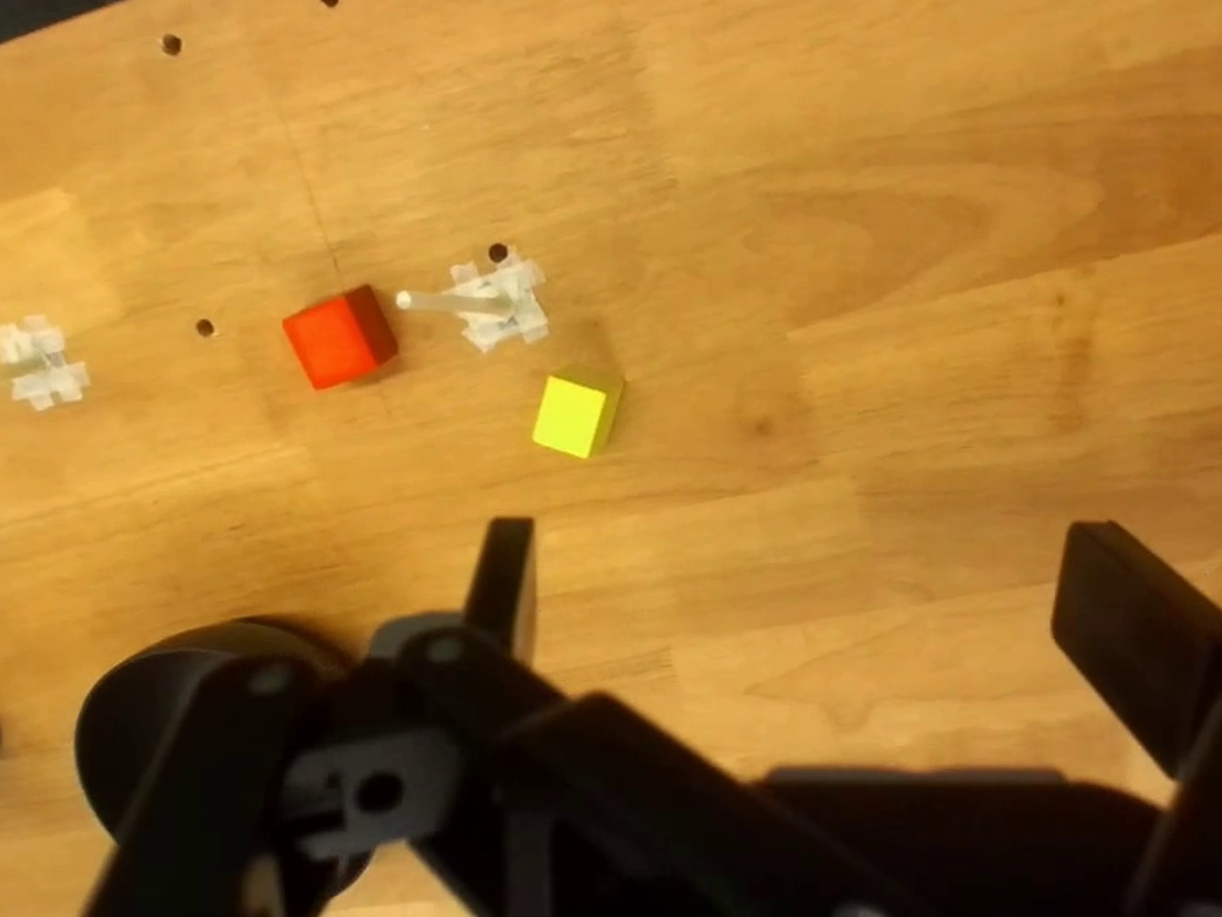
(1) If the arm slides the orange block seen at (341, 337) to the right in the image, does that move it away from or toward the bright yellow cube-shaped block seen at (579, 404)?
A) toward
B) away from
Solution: A) toward
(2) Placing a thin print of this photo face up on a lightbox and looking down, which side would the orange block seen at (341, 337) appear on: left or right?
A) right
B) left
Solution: B) left
